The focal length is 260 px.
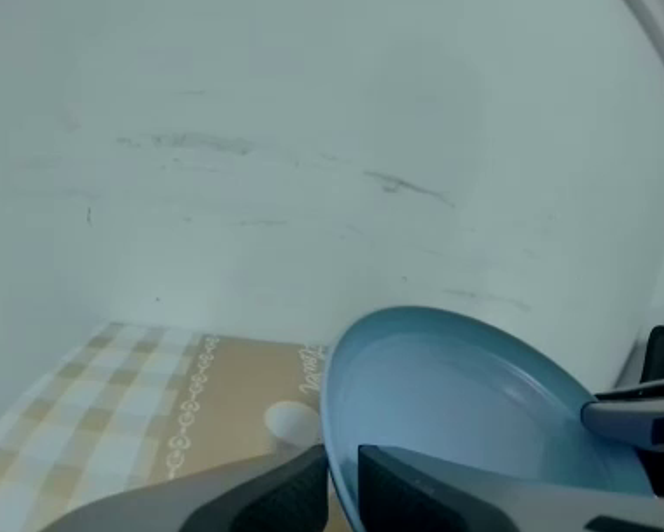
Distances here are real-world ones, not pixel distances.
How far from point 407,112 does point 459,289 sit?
318 mm

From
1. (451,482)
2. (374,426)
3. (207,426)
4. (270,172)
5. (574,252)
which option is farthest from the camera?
(574,252)

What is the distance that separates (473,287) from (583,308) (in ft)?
1.518

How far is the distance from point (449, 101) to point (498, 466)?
49.4 centimetres

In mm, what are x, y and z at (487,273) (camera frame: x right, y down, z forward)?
(303, 6, 468)

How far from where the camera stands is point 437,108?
1.281 ft

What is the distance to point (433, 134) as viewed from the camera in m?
0.398

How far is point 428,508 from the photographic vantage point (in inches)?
2.07

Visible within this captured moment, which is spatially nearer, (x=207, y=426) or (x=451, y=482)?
(x=451, y=482)

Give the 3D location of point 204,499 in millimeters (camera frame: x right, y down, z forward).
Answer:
(-38, 64, 51)

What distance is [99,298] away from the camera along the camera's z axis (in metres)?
0.339

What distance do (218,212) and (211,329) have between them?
0.179 m

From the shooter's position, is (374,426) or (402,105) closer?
(374,426)

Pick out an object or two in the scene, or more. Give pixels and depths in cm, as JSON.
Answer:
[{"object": "blue plate", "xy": [471, 411], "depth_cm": 14.8}]

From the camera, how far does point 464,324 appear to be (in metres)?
0.205

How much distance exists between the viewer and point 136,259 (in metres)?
0.346

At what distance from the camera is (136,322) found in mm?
358

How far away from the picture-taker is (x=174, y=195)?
0.345 meters
